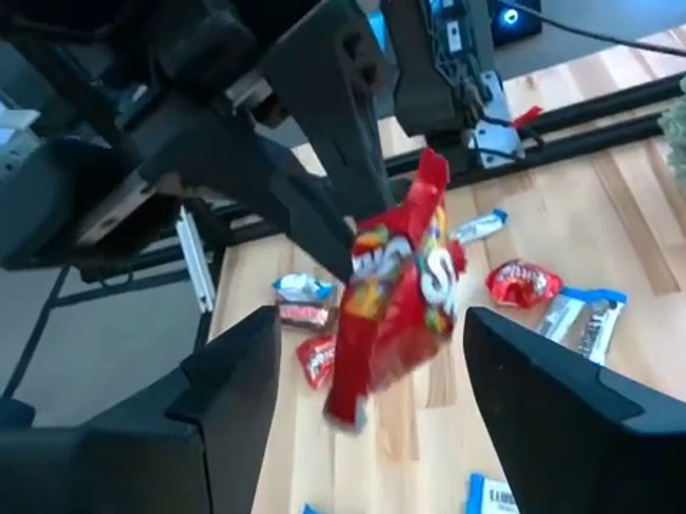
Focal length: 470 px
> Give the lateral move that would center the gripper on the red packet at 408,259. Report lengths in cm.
right: 0.5
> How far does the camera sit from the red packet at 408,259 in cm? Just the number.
10.9
